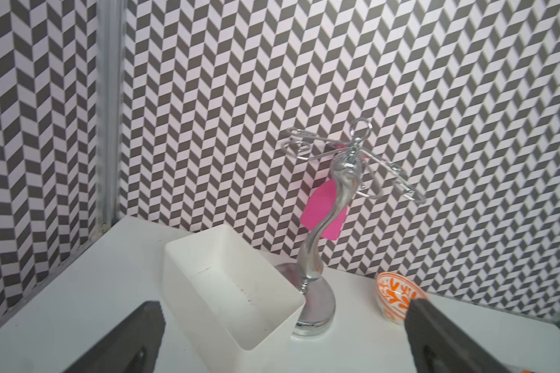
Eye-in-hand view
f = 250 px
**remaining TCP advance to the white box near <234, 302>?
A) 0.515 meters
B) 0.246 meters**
B

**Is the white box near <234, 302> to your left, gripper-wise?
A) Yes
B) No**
A

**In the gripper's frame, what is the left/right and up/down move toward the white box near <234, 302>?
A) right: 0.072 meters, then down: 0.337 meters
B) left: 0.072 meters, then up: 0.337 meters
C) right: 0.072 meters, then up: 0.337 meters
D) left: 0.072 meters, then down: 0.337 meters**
D

